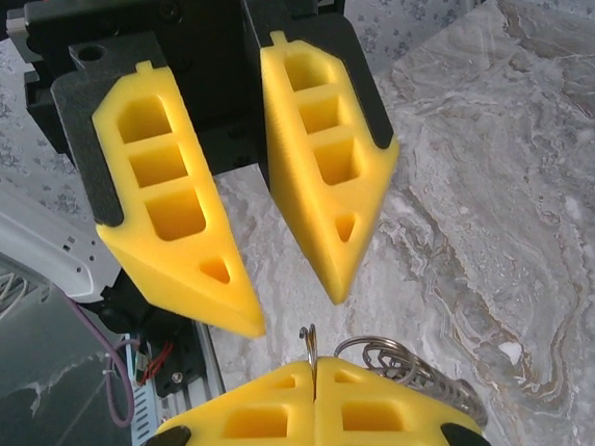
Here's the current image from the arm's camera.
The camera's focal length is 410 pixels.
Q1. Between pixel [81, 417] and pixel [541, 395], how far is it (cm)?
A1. Around 57.1 cm

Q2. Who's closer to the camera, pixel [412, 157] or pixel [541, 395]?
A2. Pixel [541, 395]

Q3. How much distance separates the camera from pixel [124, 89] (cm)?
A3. Around 9.7 cm

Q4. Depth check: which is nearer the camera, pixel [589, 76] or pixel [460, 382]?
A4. Pixel [460, 382]

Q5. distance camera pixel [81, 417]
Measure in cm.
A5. Around 56.5 cm

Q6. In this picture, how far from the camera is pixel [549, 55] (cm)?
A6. Around 58.6 cm

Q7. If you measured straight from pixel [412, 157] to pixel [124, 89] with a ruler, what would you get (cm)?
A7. Around 53.2 cm

